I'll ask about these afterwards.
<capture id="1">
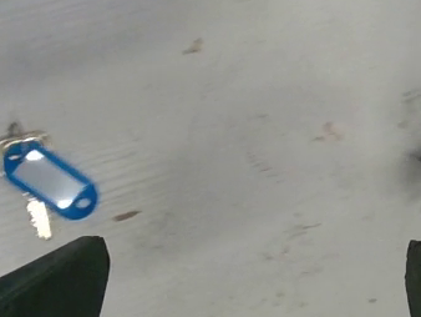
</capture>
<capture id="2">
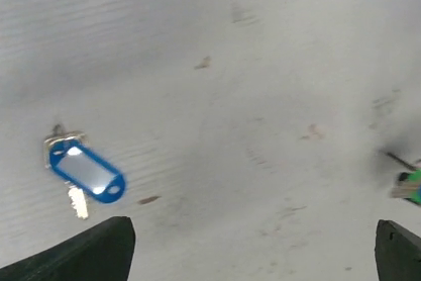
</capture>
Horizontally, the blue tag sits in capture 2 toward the left.
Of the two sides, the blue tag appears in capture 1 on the left.
